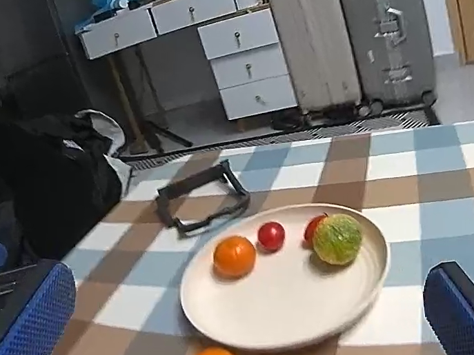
**Question:** the move from the white plate at pixel 292,303 to the green-yellow fruit at pixel 339,238 in camera left/right, up/down, forward/back?
(A) right by 4.4 centimeters, down by 6.2 centimeters, forward by 0.9 centimeters (B) right by 4.4 centimeters, up by 6.2 centimeters, forward by 0.9 centimeters (C) left by 4.4 centimeters, up by 6.2 centimeters, forward by 0.9 centimeters (D) left by 4.4 centimeters, down by 6.2 centimeters, forward by 0.9 centimeters
**Answer:** (B)

**Question:** Is the green-yellow fruit at pixel 339,238 under 6.6 centimeters wide?
(A) No (B) Yes
**Answer:** (B)

